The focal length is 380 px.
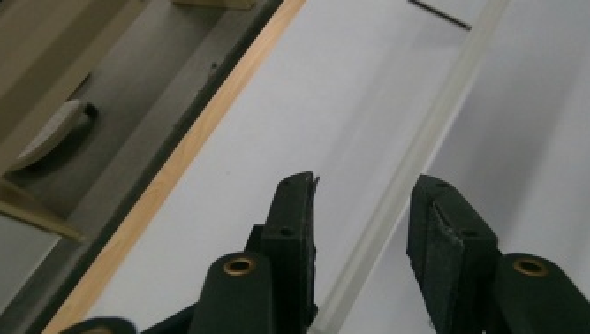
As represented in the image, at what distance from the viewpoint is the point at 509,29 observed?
350mm

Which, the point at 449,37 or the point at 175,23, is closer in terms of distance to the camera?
the point at 449,37

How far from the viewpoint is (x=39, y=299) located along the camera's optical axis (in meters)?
1.326

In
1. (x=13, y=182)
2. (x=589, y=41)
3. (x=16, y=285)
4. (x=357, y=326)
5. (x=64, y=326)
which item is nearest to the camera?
(x=357, y=326)

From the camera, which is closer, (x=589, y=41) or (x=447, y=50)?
(x=589, y=41)

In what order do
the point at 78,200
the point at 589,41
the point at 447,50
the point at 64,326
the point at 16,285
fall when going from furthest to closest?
the point at 78,200, the point at 16,285, the point at 64,326, the point at 447,50, the point at 589,41

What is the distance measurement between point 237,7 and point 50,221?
44.20 inches

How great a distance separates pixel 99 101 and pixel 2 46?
2.294 ft

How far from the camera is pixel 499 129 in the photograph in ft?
1.003

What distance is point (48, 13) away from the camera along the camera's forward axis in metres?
1.177

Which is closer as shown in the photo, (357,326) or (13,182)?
(357,326)

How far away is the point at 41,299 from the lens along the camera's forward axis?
1325 millimetres

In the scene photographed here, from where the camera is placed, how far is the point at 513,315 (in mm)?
57

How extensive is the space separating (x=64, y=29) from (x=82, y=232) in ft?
2.232

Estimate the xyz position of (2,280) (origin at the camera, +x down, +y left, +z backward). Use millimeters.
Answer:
(355, 910, -1248)

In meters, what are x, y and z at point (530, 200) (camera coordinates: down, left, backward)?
(0.025, -0.174, -0.268)

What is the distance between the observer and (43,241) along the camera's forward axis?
1.313 m

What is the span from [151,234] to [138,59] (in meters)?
1.667

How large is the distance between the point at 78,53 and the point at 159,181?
1019 mm

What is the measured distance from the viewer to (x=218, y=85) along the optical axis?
152.8cm

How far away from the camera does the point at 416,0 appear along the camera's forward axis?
425mm

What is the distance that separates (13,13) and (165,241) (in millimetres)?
1075

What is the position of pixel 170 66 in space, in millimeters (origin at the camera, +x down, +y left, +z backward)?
(-435, 536, -1728)
